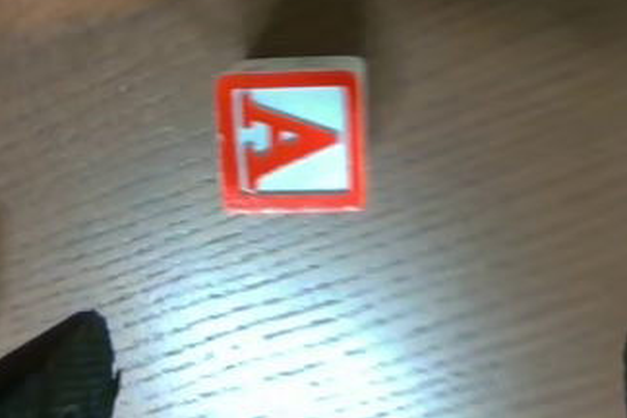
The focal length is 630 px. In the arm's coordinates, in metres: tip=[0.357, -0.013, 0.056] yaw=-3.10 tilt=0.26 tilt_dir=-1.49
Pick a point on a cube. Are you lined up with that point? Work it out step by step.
Cube: at (291, 101)
Going straight down, the gripper lands at: (363, 222)
Gap right in the picture ~ -0.015 m
Gap up in the picture ~ 0.036 m
Picture right, in the arm's axes = (cos(yaw), sin(yaw)) = (cos(-3.10), sin(-3.10)) = (-0.999, -0.042)
Picture up, in the arm's axes = (-sin(yaw), cos(yaw)) = (0.042, -0.999)
Move = gap right * picture right + gap up * picture up = -0.015 * (-0.999, -0.042) + 0.036 * (0.042, -0.999) = (0.016, -0.035) m
New position = tip + move = (0.357, -0.013) + (0.016, -0.035) = (0.373, -0.048) m
Distance to move = sqrt(0.016**2 + (-0.035)**2) = 0.038 m
Lined up (within 0.02 m)? 0.038 >= 0.02, so no
